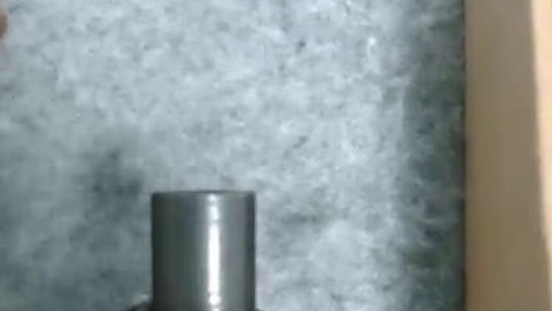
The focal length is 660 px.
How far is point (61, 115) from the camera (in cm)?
16.7
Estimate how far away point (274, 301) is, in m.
0.16
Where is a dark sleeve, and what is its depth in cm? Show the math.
Location: (202, 276)
Opposite edges: (152, 296), (255, 296)
Apparent size = 255 − 152 = 103 px
Actual size ≈ 1.9 cm
Depth = focal length × actual size / apparent size = 660 × 1.9 / 103 = 12.2 cm
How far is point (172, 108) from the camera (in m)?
0.17
